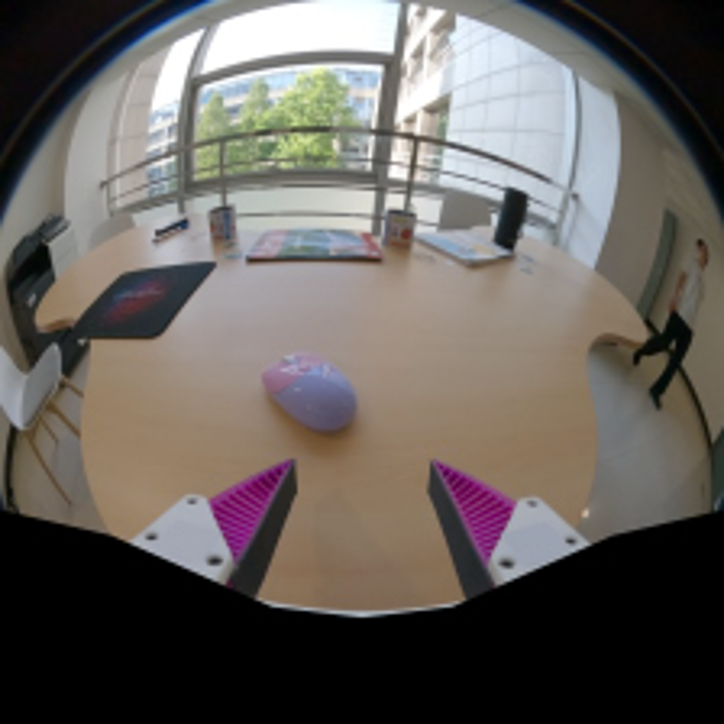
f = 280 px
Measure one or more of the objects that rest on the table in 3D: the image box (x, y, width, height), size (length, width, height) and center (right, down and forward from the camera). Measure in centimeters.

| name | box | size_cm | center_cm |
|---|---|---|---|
| purple computer mouse | [262, 352, 94, 81] | [9.0, 5.3, 3.8] | [-4.8, 2.9, 25.5] |

